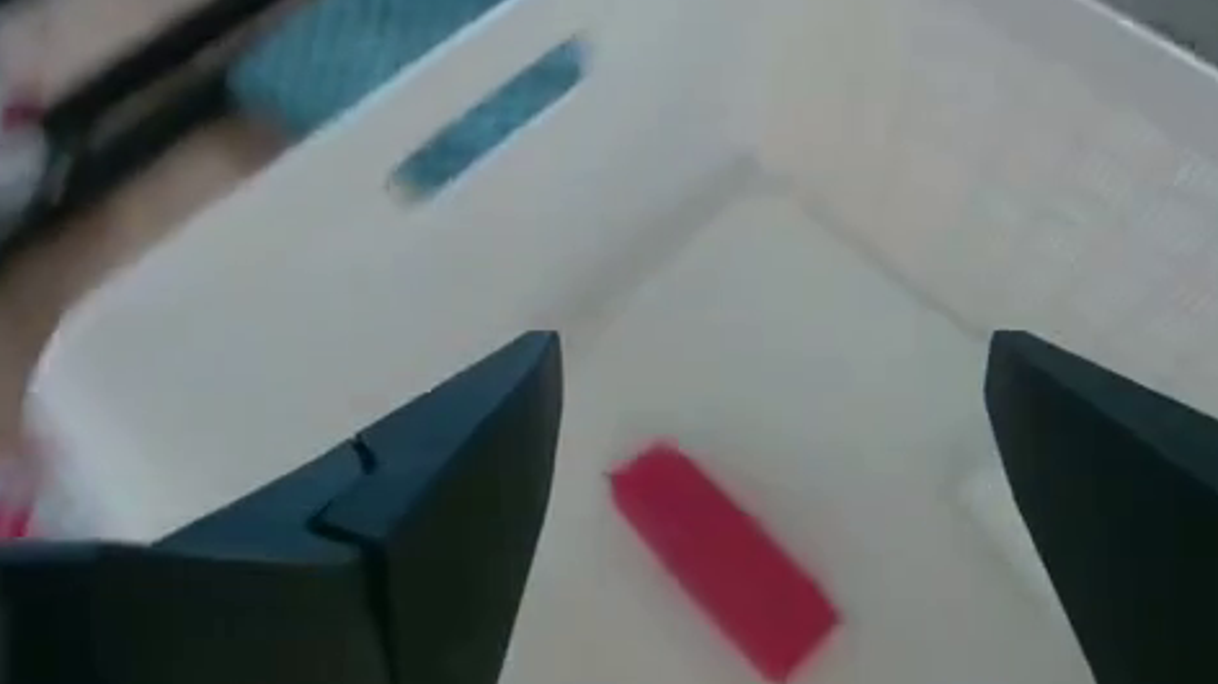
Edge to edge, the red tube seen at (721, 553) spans 0.043 m.
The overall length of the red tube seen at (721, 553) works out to 0.114 m.
